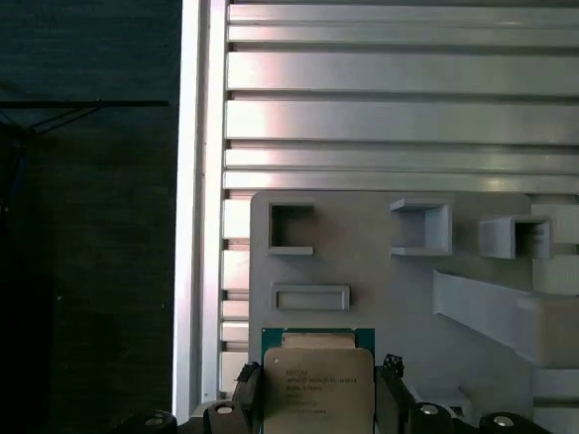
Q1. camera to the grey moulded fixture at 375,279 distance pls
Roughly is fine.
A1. Its depth is about 30 centimetres.

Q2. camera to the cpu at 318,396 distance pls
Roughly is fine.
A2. Its depth is about 15 centimetres.

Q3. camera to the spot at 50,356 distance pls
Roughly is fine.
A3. Its depth is about 114 centimetres.

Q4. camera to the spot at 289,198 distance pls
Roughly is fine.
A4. Its depth is about 27 centimetres.

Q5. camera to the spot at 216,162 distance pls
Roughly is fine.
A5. Its depth is about 31 centimetres.

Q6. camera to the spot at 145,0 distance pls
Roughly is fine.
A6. Its depth is about 118 centimetres.

